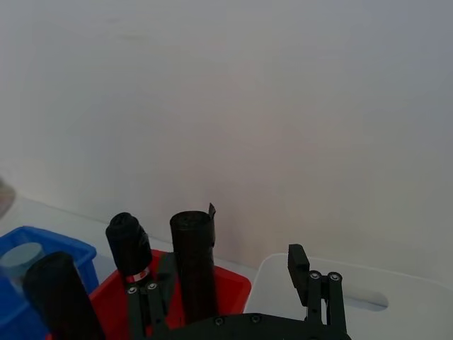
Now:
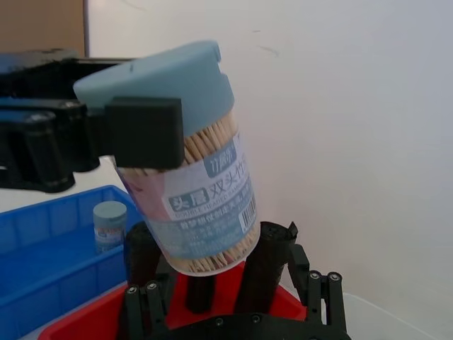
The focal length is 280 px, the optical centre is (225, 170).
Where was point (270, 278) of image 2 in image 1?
[205, 266]
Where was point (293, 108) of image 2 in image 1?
[181, 89]
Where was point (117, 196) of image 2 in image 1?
[32, 236]
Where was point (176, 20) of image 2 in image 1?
[32, 26]
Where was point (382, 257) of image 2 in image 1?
[304, 207]
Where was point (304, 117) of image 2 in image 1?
[194, 97]
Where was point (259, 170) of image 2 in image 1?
[172, 161]
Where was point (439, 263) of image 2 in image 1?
[349, 197]
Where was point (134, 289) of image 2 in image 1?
on the gripper
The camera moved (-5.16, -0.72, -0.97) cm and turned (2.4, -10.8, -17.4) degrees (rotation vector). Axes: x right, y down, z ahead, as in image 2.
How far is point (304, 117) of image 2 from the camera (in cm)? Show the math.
Same point in image 1: (194, 97)
Lens distortion: small
Without the rotation = (194, 97) rotated by (-2.4, 10.8, 17.4) degrees = (268, 111)
Disparity in x = 268 − 304 = -36 px
Pixels from centre = 268 − 225 = 43 px
Depth = (focal length × move right − pixels from centre × move ahead) ÷ disparity = (280 × (-5.16) − 43 × (-0.97)) ÷ (-36) = (-1444.8 − (-41.71)) ÷ (-36) = -1403.09 ÷ (-36) = 39.0 cm
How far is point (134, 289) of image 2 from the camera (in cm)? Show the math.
Same point in image 1: it moves with the camera, so can't triangulate
Estimated depth ≈ 11.7 cm
